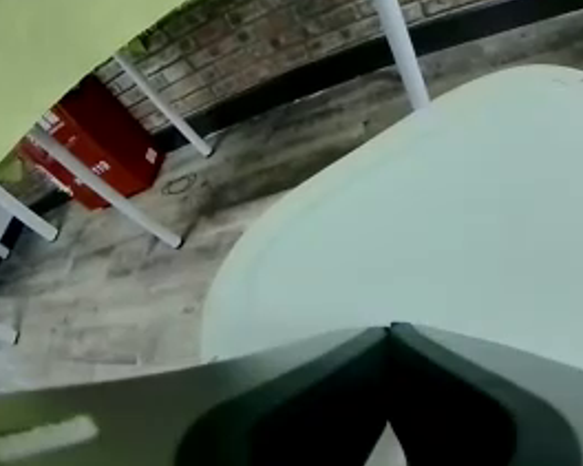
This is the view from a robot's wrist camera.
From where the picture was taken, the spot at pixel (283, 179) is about 863 mm away.
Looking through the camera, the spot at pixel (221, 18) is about 865 mm away.
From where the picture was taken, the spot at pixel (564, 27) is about 590 mm away.
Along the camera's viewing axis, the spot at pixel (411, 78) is 441 mm out.
